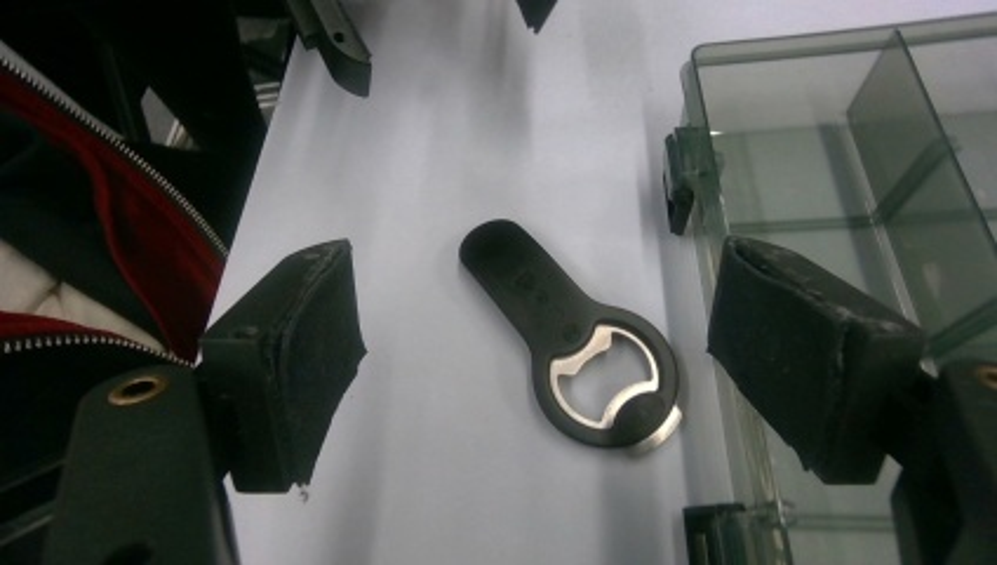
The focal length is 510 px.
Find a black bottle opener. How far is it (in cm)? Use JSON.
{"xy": [570, 326], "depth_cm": 17.1}
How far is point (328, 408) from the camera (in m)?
0.09
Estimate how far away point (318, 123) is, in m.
0.25
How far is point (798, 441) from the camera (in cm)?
8.1
